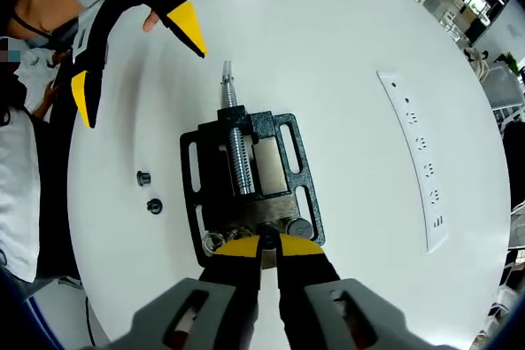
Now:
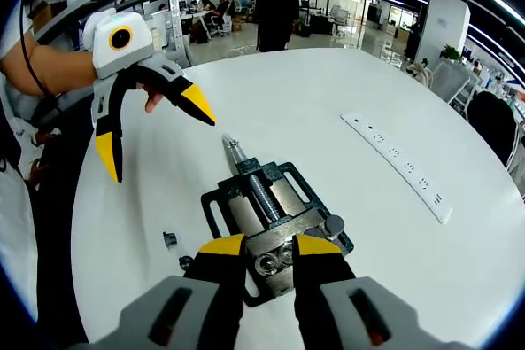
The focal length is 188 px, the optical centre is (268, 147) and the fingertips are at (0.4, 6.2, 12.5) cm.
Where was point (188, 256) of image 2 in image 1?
[158, 201]
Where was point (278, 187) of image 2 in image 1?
[263, 148]
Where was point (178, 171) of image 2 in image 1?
[169, 101]
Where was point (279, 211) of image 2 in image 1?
[254, 181]
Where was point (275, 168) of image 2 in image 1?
[268, 121]
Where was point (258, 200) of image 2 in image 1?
[233, 162]
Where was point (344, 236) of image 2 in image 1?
[320, 227]
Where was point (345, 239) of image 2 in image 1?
[319, 232]
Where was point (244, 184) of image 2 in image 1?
[225, 135]
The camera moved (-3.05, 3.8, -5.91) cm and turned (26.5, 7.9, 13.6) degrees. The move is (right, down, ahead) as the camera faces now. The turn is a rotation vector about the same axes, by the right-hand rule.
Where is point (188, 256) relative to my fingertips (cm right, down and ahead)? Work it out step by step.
Same point in image 1: (158, 201)
Lens distortion: noticeable, but triangulation still works here
Without the rotation = (158, 201) rotated by (-26.5, -7.9, -13.6) degrees = (105, 382)
Disparity in y = 382 - 256 = 126 px
Pixels from centre = 382 - 147 = 235 px
Depth = (focal length × move down - pixels from centre × move ahead) / disparity = (188 × 3.8 - 235 × (-5.91)) / 126 = (714.4 - (-1388.85)) / 126 = 2103.25 / 126 = 16.7 cm
Right of the camera ≈ -8.7 cm
Down from the camera ≈ 12.0 cm
From the fingertips = (right, down, depth) - fingertips = (-8.7, 12.0, 16.7) - (0.4, 6.2, 12.5) = (-9.1, 5.8, 4.2) cm
Would the fingertips close on that exact spot? no
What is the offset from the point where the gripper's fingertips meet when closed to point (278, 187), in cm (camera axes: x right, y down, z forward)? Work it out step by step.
Same point in image 1: (263, 148)
Lens distortion: small
Without the rotation = (263, 148) rotated by (-26.5, -7.9, -13.6) degrees = (246, 247)
Disparity in y = 247 - 187 = 60 px
Pixels from centre = 247 - 147 = 100 px
Depth = (focal length × move down - pixels from centre × move ahead) / disparity = (188 × 3.8 - 100 × (-5.91)) / 60 = (714.4 - (-591)) / 60 = 1305.4 / 60 = 21.8 cm
Right of the camera = (x - centre x) × depth / focal length = (278 - 268) × 21.8 / 188 = 1.2 cm
Down from the camera = (y - centre y) × depth / focal length = (187 - 147) × 21.8 / 188 = 4.6 cm
From the fingertips = (right, down, depth) - fingertips = (1.2, 4.6, 21.8) - (0.4, 6.2, 12.5) = (0.8, -1.6, 9.3) cm
Would the fingertips close on that exact spot? no
